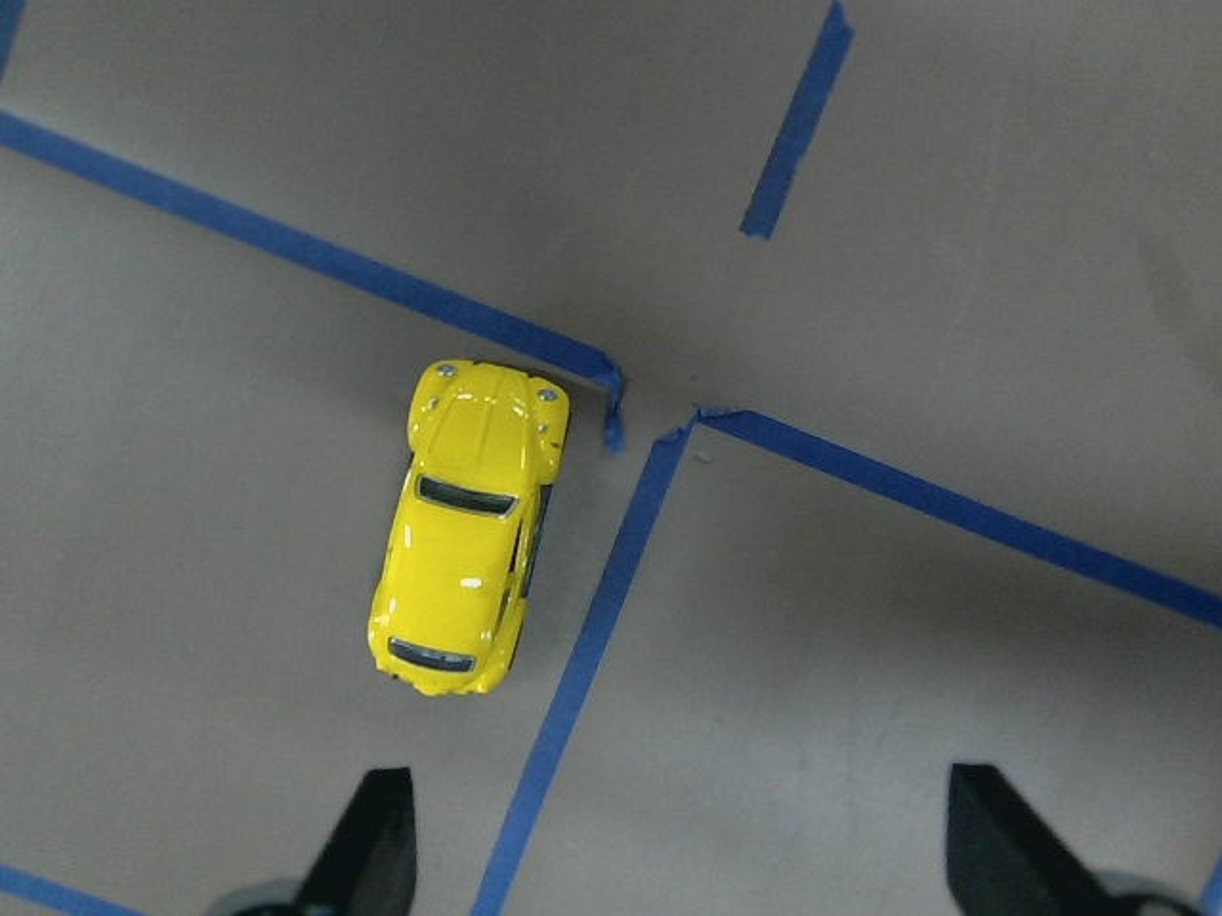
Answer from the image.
**Is the width of the yellow beetle car at [485, 424] above 2.5 cm?**
yep

**What does the yellow beetle car at [485, 424] measure lengthwise? No need to be exact. Use a full sentence.**
The actual length of the yellow beetle car at [485, 424] is close to 9 cm.

**What's the camera depth reading for the yellow beetle car at [485, 424]? No need to be exact. Use a full sentence.**
The depth of the yellow beetle car at [485, 424] is 23 cm.

